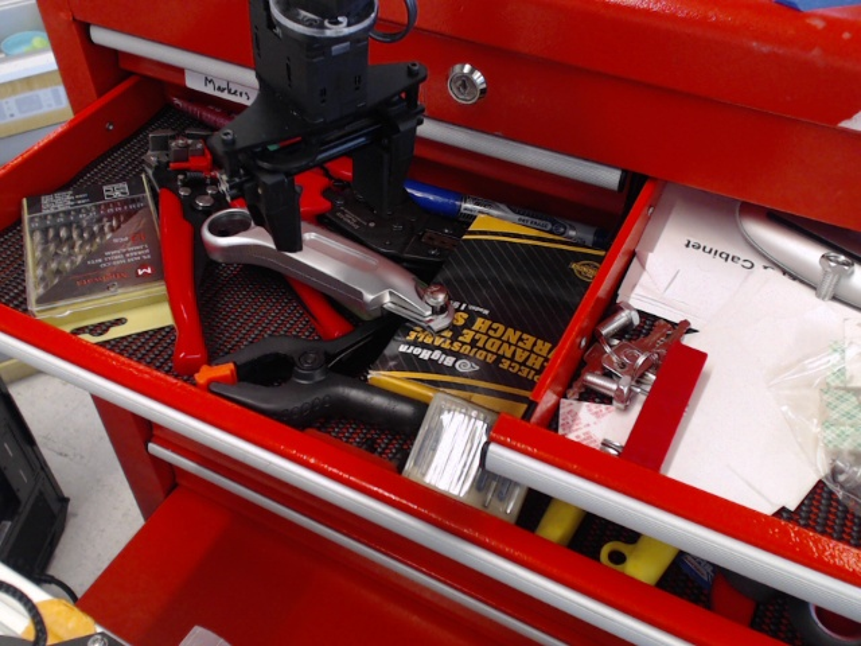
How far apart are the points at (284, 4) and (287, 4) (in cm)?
0.1
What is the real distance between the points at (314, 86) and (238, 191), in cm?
5.5
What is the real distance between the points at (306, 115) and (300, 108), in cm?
0.4
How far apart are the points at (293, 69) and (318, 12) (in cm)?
2.8
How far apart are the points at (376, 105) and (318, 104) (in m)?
0.032
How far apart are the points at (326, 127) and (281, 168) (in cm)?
2.8
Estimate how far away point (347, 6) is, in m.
0.292
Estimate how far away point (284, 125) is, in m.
0.330
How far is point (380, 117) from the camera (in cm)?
36.7
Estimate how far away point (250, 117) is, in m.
0.330
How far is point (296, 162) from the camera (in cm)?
34.7
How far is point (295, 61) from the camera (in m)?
0.312
